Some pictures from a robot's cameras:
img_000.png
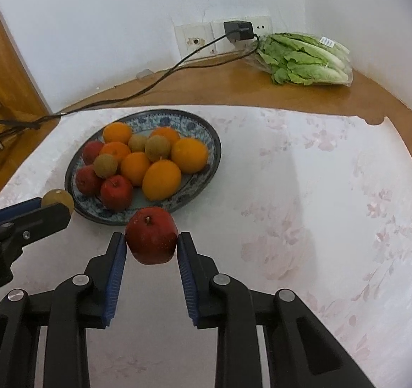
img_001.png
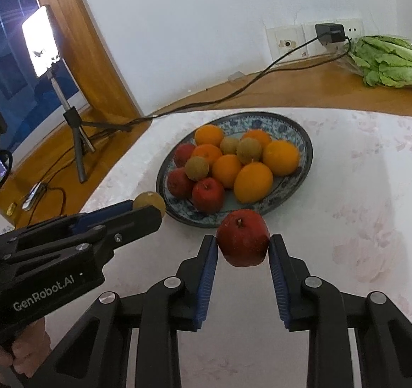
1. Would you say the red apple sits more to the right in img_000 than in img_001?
no
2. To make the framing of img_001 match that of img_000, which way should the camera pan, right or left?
right
